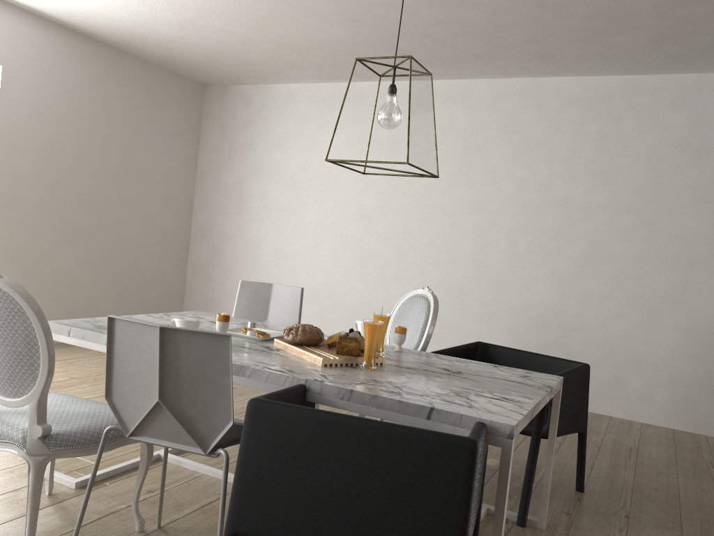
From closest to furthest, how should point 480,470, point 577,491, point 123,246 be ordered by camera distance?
point 480,470 < point 577,491 < point 123,246

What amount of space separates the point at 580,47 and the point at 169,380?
340 centimetres

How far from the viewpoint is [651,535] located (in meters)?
2.39

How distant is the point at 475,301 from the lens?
476cm

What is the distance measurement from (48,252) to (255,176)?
6.16 feet

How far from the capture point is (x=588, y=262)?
4400 millimetres

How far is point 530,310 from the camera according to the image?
4.58 m

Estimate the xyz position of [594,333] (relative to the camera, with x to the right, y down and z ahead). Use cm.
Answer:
(168, 46, 438)

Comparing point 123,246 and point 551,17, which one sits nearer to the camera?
point 551,17

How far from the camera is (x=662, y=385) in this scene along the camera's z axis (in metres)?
4.18

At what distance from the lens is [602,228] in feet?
14.3

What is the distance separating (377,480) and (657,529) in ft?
5.41

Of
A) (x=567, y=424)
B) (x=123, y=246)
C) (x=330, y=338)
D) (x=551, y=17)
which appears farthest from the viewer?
(x=123, y=246)

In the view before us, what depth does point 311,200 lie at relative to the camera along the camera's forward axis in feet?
17.8

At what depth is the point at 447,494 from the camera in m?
1.36

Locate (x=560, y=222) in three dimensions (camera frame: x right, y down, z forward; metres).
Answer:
(1.48, -0.33, 4.49)

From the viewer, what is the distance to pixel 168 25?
4289 millimetres

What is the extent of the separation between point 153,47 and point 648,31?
139 inches

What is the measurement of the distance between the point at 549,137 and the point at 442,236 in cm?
108

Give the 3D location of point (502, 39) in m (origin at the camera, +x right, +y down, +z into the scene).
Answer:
(0.91, -1.43, 3.87)

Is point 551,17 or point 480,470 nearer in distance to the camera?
point 480,470

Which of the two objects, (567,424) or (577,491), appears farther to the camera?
(577,491)

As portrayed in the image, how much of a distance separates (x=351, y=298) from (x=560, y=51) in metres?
2.48
